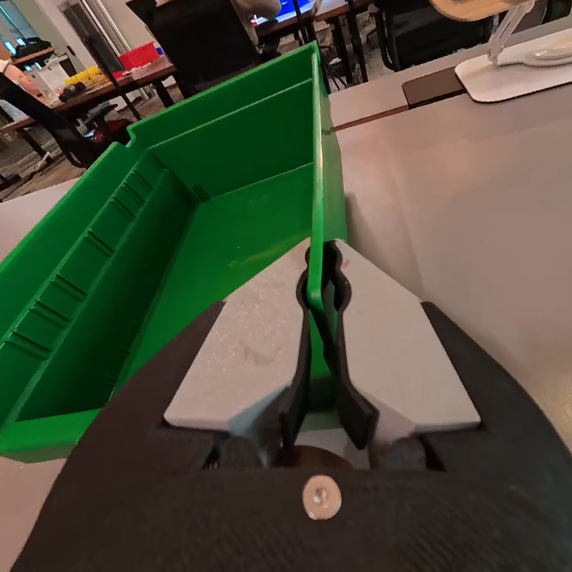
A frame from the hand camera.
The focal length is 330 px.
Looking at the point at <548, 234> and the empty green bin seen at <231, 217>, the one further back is the empty green bin seen at <231, 217>.
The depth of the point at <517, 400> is 6.4 centimeters.
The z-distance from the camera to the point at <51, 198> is 74.6 centimeters.
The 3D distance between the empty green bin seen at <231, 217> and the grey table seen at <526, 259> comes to 26.6 centimeters.
